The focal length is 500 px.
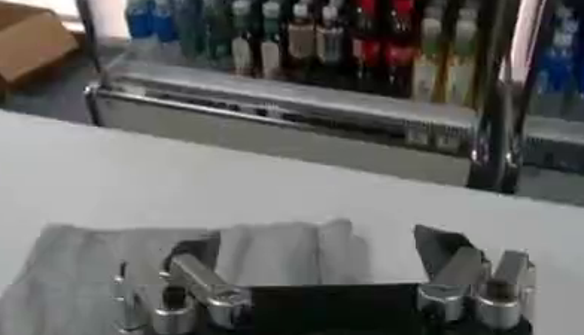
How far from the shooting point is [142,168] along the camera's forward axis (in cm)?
33.2

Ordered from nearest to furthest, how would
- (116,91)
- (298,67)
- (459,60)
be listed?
(459,60), (298,67), (116,91)

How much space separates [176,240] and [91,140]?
0.129 meters

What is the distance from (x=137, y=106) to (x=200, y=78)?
23.0 centimetres

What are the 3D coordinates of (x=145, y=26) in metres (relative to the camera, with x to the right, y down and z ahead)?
(-0.371, -0.359, 1.241)

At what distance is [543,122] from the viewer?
997mm

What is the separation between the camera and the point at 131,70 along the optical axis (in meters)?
1.292

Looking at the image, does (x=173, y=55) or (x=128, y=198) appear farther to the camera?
(x=173, y=55)

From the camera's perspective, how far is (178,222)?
29.1cm

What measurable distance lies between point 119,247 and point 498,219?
0.703 ft

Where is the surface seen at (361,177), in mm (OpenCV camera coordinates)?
(44, 6, 314)

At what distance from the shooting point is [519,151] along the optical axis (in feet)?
3.225

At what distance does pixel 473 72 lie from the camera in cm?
102.5

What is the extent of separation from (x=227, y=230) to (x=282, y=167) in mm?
62

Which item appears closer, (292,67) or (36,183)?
(36,183)

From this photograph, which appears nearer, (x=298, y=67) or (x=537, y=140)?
(x=537, y=140)

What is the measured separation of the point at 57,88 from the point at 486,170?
164.2cm

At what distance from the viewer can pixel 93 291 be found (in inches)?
10.15

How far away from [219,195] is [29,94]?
6.262ft

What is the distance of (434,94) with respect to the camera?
42.20 inches

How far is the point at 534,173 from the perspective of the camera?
3.439 ft

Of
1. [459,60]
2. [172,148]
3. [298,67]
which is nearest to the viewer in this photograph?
[172,148]

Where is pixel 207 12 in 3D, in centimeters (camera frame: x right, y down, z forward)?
(-19.8, -36.6, 115.2)
